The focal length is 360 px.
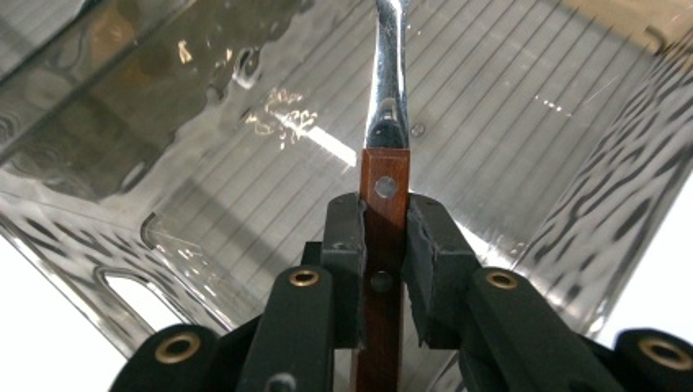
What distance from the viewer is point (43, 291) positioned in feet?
0.540

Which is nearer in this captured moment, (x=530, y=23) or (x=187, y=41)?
(x=187, y=41)

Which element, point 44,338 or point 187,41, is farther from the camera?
point 44,338

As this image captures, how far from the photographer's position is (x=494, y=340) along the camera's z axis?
57mm

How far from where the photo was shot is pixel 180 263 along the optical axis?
167 mm

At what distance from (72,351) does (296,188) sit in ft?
0.404

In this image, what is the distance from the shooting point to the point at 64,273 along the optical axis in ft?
0.311

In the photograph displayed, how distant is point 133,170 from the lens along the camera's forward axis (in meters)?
0.148

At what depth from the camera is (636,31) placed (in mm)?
187

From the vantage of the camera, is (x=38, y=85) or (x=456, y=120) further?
(x=456, y=120)

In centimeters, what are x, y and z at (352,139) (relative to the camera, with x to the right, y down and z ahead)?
(0.3, -2.8, 17.8)

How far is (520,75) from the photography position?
0.186m

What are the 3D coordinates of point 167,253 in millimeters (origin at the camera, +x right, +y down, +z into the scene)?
(-85, 28, 168)

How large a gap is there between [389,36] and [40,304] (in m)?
0.192

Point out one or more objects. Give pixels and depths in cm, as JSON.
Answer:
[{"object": "fork", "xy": [384, 191], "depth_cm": 9.3}]

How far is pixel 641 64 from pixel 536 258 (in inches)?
5.05

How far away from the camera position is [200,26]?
5.21 inches

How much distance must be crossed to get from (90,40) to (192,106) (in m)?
0.042
